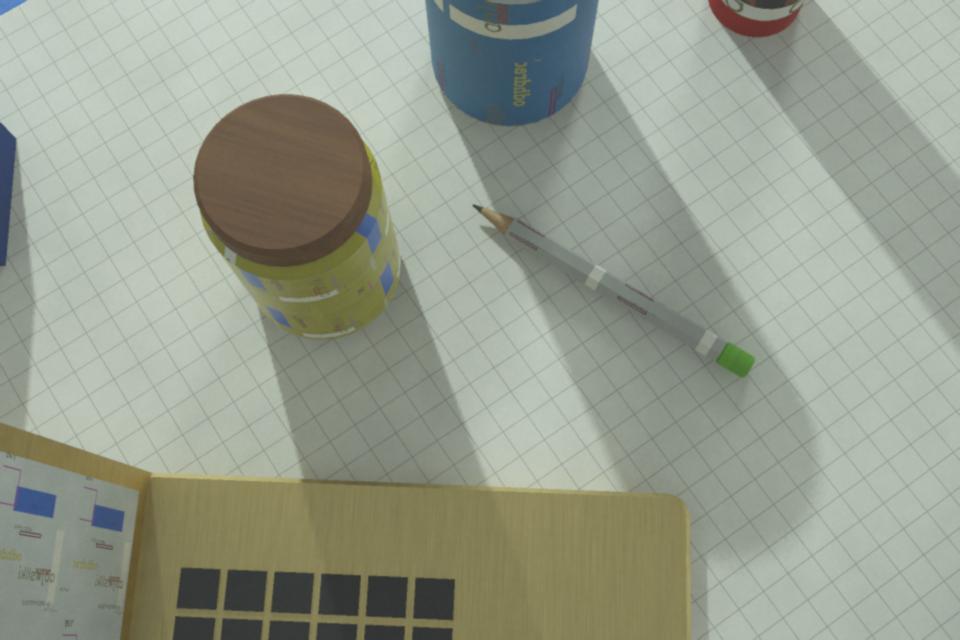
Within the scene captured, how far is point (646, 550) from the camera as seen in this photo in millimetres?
433

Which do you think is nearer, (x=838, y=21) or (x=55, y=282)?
(x=55, y=282)

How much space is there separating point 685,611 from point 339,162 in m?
0.22

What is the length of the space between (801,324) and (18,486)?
0.32 meters

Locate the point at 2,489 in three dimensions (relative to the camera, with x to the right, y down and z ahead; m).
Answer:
(-0.152, 0.054, 0.341)

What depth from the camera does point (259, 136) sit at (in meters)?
0.38

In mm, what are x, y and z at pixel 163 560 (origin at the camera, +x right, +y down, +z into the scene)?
(-128, 98, 434)

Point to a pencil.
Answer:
(622, 293)

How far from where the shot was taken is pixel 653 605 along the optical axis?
1.400 feet

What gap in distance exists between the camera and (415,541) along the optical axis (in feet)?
1.43

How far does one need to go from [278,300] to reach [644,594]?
18.6 cm

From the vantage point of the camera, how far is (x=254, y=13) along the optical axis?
0.52m

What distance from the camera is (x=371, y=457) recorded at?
0.46m

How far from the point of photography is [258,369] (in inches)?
18.43

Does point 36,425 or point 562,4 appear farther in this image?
point 36,425

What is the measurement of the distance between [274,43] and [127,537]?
240 mm

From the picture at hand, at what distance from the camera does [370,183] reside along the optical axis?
0.38 meters

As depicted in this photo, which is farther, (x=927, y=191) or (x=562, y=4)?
(x=927, y=191)
